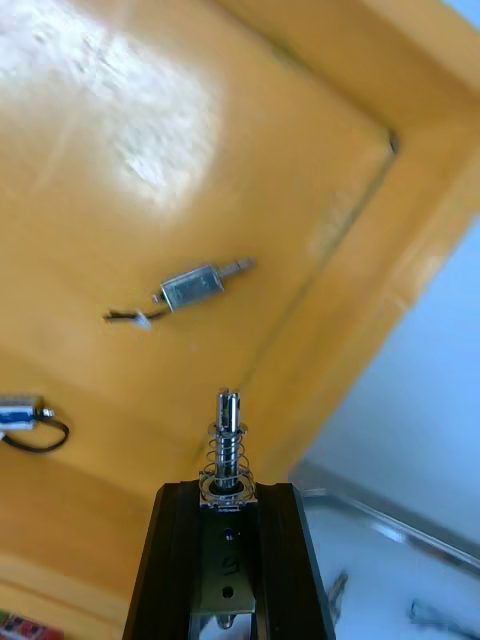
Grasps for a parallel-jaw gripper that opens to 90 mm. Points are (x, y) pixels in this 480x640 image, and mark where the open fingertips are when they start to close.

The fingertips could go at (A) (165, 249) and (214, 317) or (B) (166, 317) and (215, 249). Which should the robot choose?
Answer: A

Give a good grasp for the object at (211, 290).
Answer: [[182, 249], [214, 312]]

